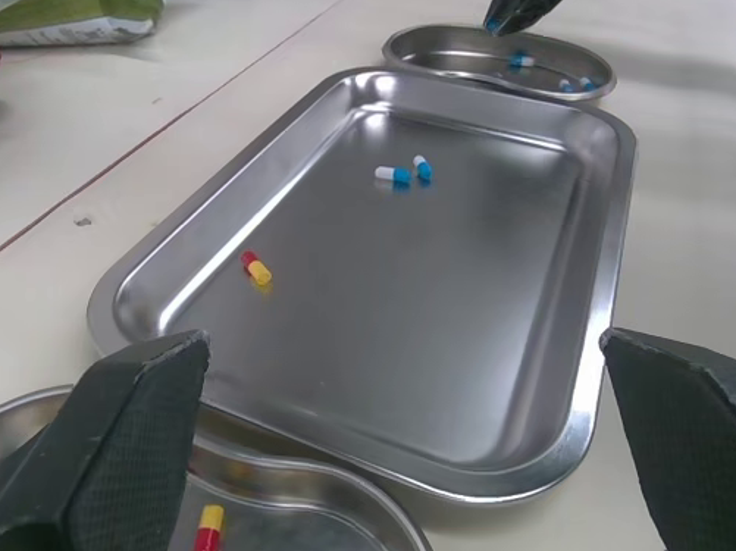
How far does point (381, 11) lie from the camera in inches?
23.11

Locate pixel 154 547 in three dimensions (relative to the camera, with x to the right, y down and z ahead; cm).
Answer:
(-2.8, 3.6, 7.3)

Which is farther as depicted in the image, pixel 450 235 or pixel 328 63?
pixel 328 63

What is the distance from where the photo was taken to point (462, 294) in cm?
28.4

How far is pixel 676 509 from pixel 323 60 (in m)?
0.47

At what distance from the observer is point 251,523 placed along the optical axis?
19.2 centimetres

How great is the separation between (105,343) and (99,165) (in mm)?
179

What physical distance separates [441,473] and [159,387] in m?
0.13

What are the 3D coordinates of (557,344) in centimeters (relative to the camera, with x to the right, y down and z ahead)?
(8.2, 3.0, 24.9)

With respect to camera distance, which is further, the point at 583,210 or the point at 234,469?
the point at 583,210

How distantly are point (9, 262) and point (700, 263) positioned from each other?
0.36 metres

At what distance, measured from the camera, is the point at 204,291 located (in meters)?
0.28

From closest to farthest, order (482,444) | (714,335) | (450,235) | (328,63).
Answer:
1. (482,444)
2. (714,335)
3. (450,235)
4. (328,63)

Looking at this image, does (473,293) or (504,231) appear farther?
(504,231)

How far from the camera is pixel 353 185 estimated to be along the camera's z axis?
352 mm

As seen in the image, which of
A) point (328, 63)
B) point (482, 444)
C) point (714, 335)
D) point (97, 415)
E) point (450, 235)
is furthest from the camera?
point (328, 63)

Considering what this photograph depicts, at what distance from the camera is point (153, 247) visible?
266mm

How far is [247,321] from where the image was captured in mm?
265

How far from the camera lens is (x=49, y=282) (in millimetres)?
276

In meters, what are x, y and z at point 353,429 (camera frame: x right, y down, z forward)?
(-0.006, 0.060, 0.222)

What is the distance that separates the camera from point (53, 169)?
0.35 metres

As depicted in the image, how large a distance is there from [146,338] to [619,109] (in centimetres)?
37.4

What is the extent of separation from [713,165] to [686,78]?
5.65 inches
